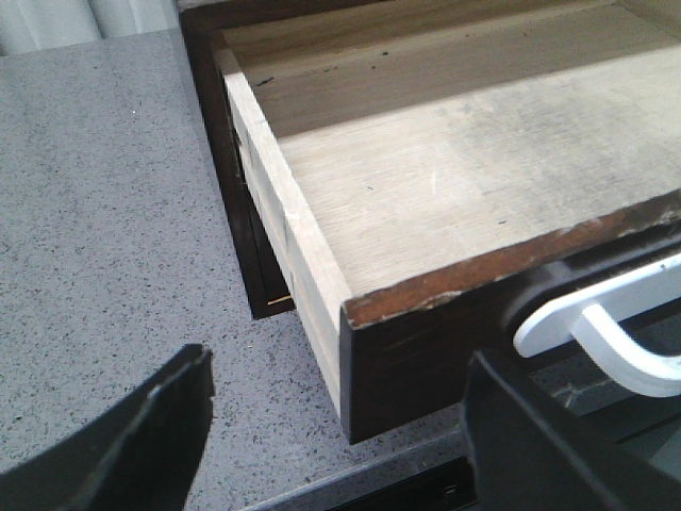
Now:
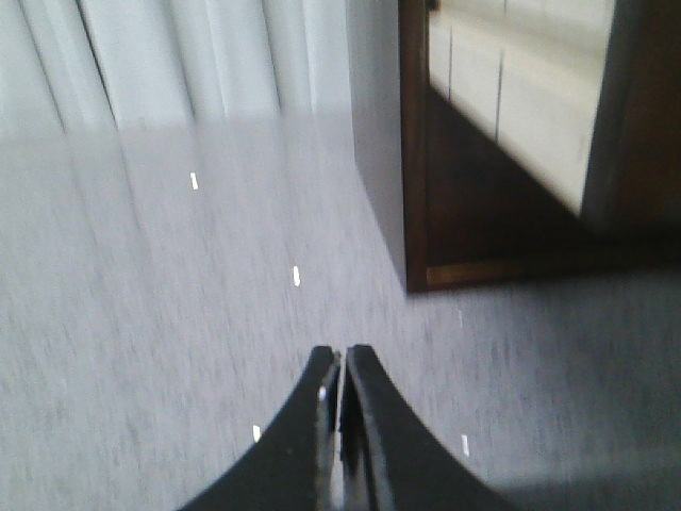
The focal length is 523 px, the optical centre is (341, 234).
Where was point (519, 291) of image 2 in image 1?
hidden
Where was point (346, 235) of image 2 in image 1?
[196, 245]
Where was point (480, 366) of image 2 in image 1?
[311, 388]
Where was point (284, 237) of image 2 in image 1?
[137, 254]
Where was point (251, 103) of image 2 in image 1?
[66, 33]
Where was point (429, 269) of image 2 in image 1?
[269, 302]
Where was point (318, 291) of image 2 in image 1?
[178, 323]
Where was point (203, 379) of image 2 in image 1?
hidden
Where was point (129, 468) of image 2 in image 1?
out of view
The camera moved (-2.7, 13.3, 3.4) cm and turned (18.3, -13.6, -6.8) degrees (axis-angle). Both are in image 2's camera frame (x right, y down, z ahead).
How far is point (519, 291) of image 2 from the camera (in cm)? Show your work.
In image 1: hidden, so can't triangulate
Estimated depth ≈ 29.4 cm
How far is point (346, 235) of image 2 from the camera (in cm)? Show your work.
In image 1: (196, 245)
Lens distortion: small
With the camera's turn undone = (196, 245) rotated by (-18.3, 13.6, 6.8) degrees = (310, 405)
Shift in y = 405 - 235 = 170 px
Pixels from centre = 405 - 234 = 171 px
Depth = (focal length * move down - pixels from centre * move ahead) / shift = (523 * 13.3 - 171 * 3.4) / 170 = (6955.9 - 581.4) / 170 = 6374.5 / 170 = 37.5 cm
